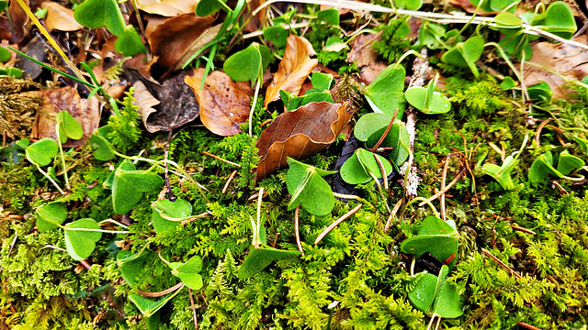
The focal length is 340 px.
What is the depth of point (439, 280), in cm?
14.7
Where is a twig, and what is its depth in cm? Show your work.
Position in the image: (443, 186)
Edges: (443, 220), (447, 155)
Span in pixels = sqrt((447 - 443)^2 + (220 - 155)^2) = 65 px
Real span ≈ 3.4 cm
Distance from the camera = focal length * real span / span in pixels = 340 * 3.4 / 65 = 17.8 cm
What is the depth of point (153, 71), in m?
0.212
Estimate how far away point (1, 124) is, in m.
0.200
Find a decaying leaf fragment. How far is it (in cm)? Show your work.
Position in the image: (300, 134)
Edges: (257, 166), (348, 105)
Span in pixels = sqrt((348 - 257)^2 + (166 - 105)^2) = 110 px
Real span ≈ 5.4 cm
Distance from the camera = focal length * real span / span in pixels = 340 * 5.4 / 110 = 16.7 cm
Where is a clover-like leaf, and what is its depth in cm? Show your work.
Position in the image: (262, 259)
Edges: (237, 272), (299, 251)
Span in pixels = sqrt((299 - 237)^2 + (272 - 251)^2) = 65 px
Real span ≈ 2.8 cm
Distance from the camera = focal length * real span / span in pixels = 340 * 2.8 / 65 = 14.6 cm
